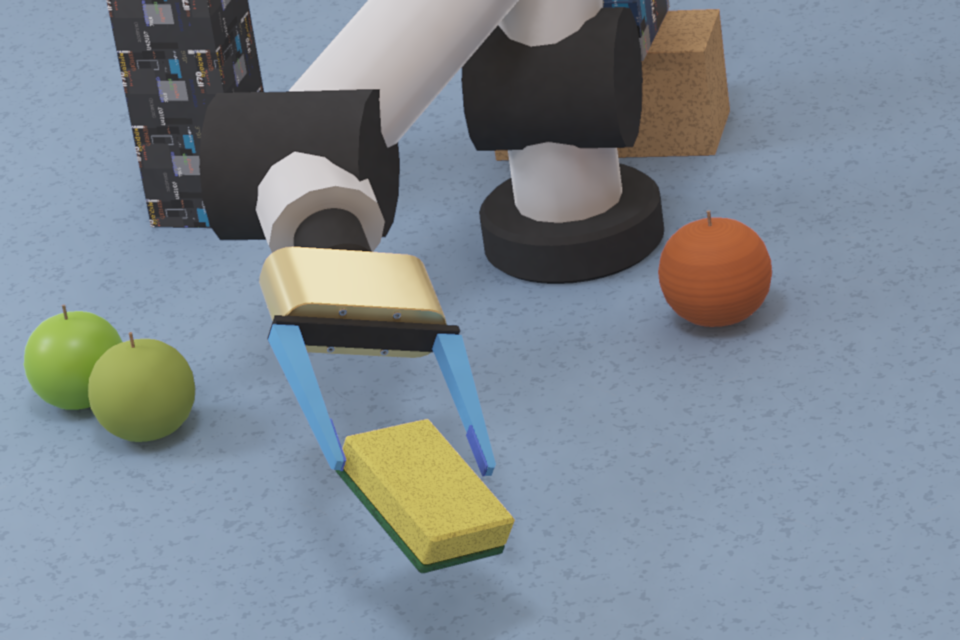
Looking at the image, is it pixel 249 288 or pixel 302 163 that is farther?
pixel 249 288

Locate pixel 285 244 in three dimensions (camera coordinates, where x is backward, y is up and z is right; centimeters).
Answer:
(-206.2, 4.6, -11.9)

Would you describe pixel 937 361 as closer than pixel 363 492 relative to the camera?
No

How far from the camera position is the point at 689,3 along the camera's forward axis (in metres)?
2.646

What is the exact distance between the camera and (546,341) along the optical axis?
2189mm

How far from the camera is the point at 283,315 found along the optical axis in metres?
1.971

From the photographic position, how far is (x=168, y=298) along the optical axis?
2314 millimetres

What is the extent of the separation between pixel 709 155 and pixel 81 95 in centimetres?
53.5

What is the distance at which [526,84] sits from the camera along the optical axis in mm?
2206

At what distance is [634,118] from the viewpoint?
2.254 m

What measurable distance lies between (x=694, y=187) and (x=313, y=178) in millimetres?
398

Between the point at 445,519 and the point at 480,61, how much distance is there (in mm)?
455

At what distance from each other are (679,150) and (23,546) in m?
0.606

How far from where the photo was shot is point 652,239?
2270 millimetres

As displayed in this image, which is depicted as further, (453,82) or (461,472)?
(453,82)

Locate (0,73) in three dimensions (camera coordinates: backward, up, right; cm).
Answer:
(-270.2, 19.7, -38.3)

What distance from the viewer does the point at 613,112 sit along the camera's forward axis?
2.199 metres
